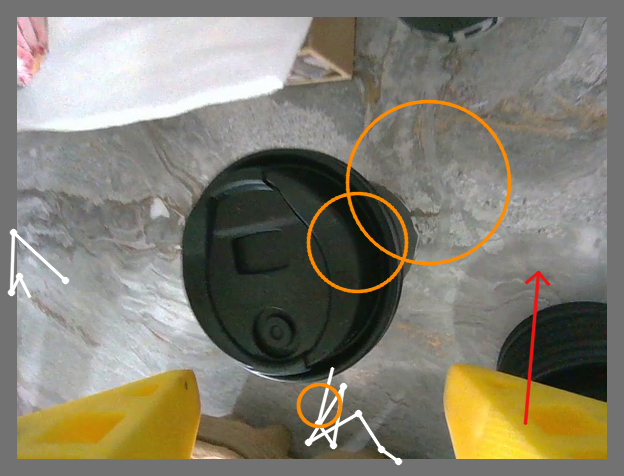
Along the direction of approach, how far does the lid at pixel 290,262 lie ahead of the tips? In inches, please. 1.8 inches
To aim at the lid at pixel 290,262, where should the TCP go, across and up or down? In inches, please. left 0.4 inches / up 0.3 inches
